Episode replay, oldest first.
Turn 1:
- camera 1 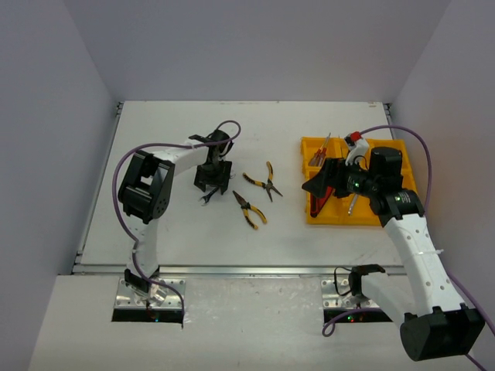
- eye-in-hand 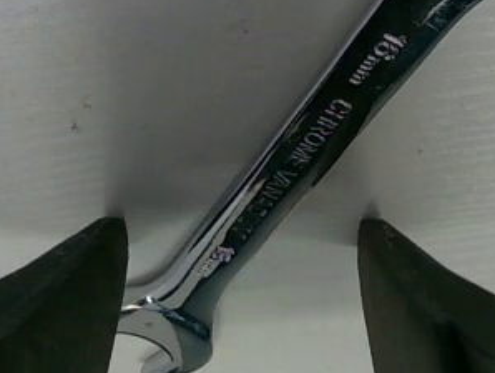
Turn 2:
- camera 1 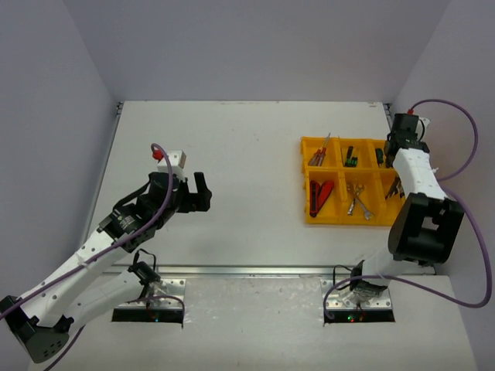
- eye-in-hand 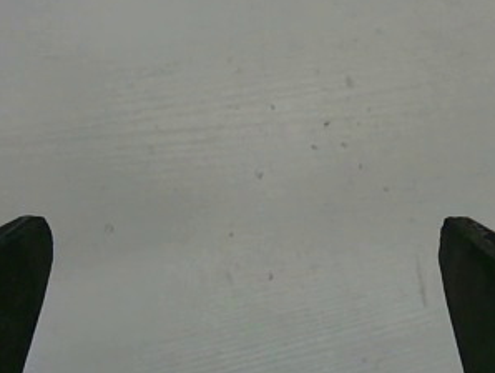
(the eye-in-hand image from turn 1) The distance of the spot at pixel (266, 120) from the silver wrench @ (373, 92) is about 22 mm.
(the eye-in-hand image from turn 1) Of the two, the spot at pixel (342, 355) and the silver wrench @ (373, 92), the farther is the spot at pixel (342, 355).
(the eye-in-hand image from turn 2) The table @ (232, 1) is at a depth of 365 mm.
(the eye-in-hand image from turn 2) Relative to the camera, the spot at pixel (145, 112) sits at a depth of 351 mm.
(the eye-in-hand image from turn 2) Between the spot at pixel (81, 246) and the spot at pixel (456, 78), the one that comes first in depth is the spot at pixel (81, 246).
